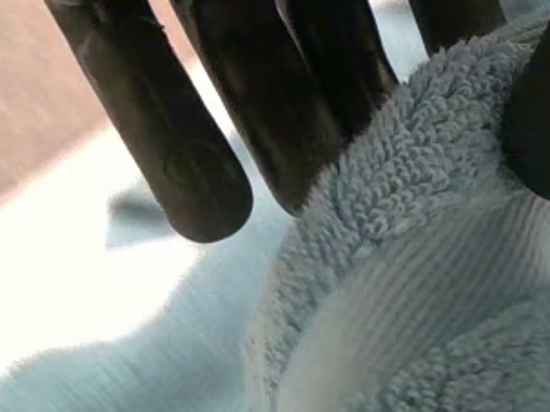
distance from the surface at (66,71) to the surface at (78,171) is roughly 0.108 m
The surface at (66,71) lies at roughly 0.767 m from the camera.
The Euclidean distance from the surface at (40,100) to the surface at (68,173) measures 0.076 m.
